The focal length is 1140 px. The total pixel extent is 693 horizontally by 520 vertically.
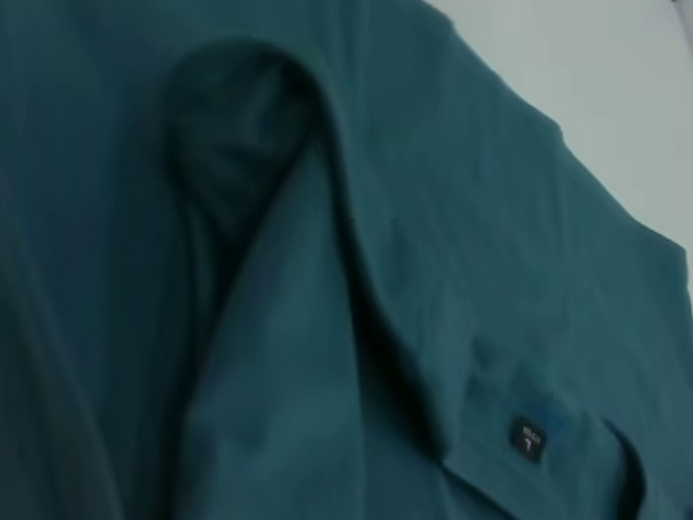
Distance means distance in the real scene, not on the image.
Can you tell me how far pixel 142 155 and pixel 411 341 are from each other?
95mm

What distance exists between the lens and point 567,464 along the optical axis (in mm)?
439

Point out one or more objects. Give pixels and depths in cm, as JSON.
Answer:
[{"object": "tag", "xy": [528, 436], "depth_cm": 41.9}]

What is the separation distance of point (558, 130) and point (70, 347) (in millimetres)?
423

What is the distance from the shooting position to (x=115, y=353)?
0.896 feet

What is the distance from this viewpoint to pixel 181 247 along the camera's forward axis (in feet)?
1.030

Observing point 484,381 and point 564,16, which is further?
point 564,16

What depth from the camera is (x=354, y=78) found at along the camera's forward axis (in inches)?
18.05

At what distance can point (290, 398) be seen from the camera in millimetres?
293

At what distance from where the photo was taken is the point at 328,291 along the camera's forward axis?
0.315 metres

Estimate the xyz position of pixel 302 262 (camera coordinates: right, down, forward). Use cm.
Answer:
(-1.2, 0.1, 30.5)

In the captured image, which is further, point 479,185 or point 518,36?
point 518,36

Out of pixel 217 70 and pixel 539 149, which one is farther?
pixel 539 149

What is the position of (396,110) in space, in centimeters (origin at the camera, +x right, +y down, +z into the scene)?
(2.1, -6.3, 47.9)

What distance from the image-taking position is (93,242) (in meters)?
0.284

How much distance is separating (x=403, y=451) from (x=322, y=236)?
75mm

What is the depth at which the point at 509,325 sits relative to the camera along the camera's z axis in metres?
0.477

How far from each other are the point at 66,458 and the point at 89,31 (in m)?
0.134
